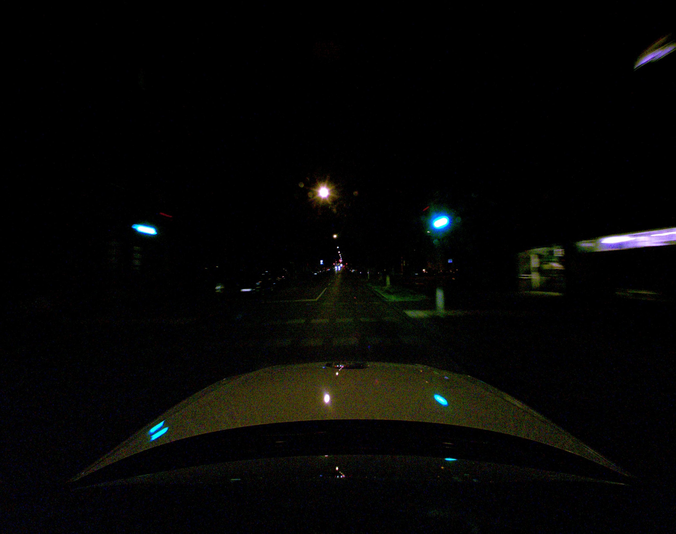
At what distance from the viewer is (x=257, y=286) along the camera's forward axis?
14494 mm

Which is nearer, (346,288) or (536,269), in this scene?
(536,269)

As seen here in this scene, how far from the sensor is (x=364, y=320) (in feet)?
23.1

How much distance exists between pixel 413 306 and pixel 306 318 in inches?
155

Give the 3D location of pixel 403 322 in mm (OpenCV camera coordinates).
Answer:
(1650, 1515, 6841)

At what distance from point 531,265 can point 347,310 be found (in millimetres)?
11291

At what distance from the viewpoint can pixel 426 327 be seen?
6.12 metres

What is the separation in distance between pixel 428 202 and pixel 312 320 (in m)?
4.82

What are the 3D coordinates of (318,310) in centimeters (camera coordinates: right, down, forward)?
(-90, 160, 917)

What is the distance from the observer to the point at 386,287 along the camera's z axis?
16.5m

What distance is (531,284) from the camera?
1370cm

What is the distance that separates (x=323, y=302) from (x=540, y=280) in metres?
12.6

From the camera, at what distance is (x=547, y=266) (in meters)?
14.7

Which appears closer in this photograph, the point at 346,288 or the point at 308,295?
the point at 308,295

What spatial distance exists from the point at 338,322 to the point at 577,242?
35.5 feet

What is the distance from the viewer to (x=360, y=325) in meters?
6.54

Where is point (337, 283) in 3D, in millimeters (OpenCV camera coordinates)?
(-543, 1756, 24799)

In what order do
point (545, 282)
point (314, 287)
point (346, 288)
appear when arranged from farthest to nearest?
1. point (314, 287)
2. point (346, 288)
3. point (545, 282)

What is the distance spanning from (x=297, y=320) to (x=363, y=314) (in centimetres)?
211

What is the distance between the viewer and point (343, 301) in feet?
36.9

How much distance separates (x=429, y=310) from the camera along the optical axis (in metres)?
8.32

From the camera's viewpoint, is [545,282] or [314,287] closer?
[545,282]

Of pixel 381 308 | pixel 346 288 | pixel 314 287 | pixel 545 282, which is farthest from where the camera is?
pixel 314 287
